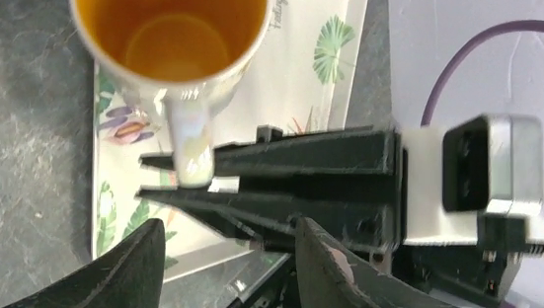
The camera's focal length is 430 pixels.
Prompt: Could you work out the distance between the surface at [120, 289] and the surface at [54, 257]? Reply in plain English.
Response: Estimated: 25.1 centimetres.

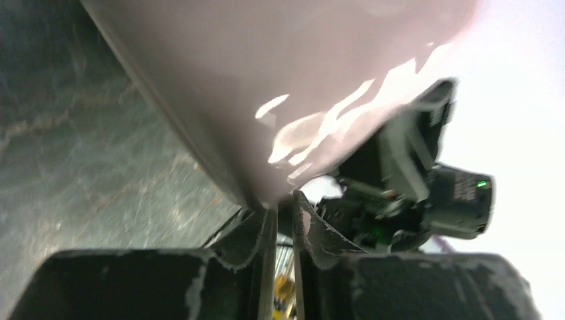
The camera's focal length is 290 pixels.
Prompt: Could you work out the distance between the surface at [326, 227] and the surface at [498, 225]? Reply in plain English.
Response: Estimated: 71.4 centimetres.

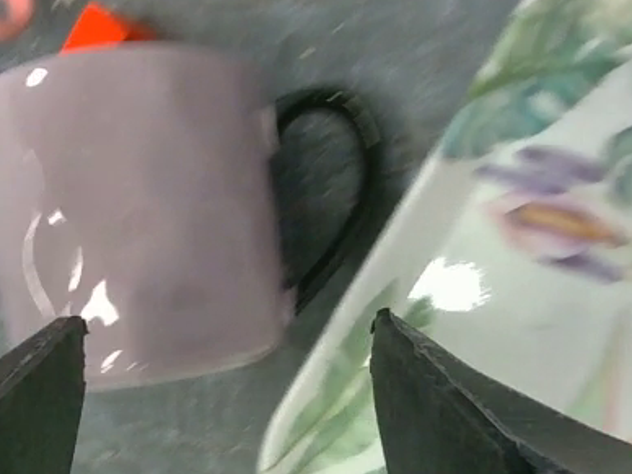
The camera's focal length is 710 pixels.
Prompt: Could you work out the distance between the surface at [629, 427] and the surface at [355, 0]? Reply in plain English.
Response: Estimated: 15.0 centimetres.

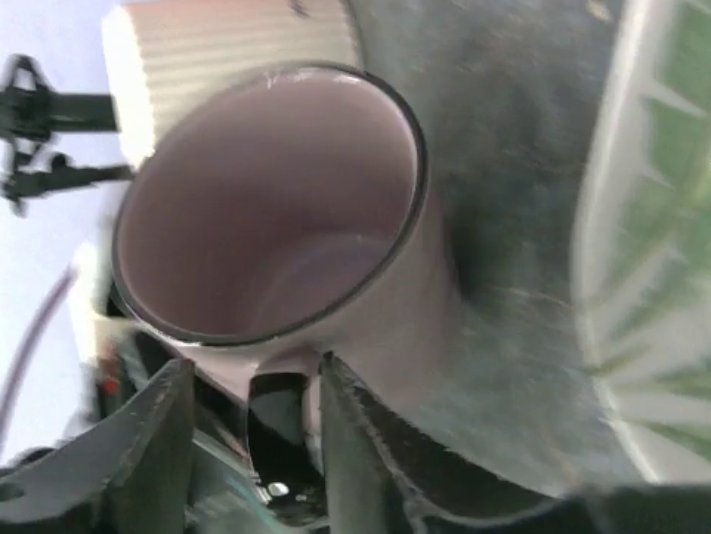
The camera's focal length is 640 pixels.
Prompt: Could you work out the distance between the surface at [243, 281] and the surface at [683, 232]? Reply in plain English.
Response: Estimated: 12.0 centimetres.

